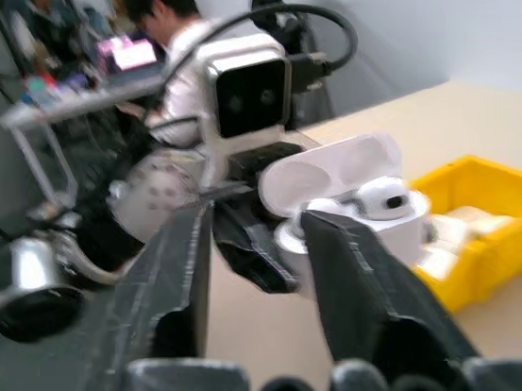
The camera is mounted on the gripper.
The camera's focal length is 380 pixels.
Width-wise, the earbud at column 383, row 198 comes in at 19 mm.
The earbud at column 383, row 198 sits 131 mm from the camera.
